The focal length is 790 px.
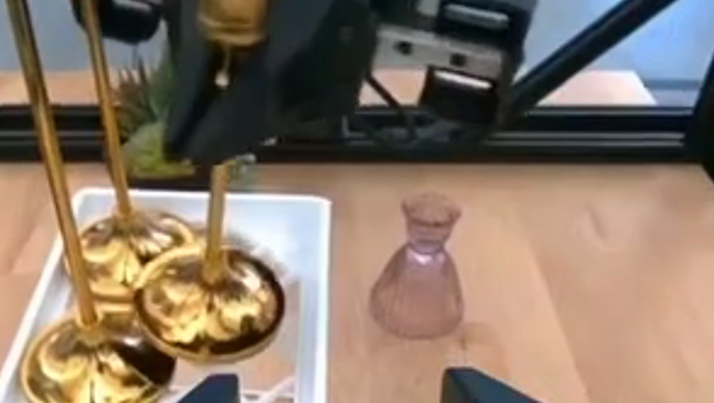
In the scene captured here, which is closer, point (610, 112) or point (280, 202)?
point (280, 202)

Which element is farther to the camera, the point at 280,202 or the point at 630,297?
the point at 630,297

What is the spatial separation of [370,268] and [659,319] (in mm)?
213

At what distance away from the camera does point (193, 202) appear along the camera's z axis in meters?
0.419

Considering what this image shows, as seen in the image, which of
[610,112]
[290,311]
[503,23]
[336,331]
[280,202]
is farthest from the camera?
[610,112]

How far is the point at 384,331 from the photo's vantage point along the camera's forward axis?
0.565m

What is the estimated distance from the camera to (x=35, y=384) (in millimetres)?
311

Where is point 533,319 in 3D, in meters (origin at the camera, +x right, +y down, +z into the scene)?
(0.126, 0.086, 0.586)

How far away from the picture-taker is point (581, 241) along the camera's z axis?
66.3 cm

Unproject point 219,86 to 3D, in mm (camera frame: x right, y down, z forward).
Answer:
(-46, -38, 263)

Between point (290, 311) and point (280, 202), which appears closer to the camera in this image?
point (290, 311)

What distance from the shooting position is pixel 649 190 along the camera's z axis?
72.8cm

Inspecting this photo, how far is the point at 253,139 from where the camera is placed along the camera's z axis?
0.262 meters

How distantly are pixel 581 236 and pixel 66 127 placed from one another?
18.72 inches

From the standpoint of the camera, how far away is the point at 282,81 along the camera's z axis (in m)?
0.265

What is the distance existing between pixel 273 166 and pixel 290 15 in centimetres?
46.5

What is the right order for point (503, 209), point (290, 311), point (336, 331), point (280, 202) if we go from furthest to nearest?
1. point (503, 209)
2. point (336, 331)
3. point (280, 202)
4. point (290, 311)

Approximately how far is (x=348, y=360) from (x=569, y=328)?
163mm

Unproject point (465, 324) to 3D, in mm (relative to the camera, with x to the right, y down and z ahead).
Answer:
(76, 89, 576)

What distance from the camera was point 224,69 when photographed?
0.265 meters

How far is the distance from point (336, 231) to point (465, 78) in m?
0.361

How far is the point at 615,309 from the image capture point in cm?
60.0

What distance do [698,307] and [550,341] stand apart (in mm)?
124
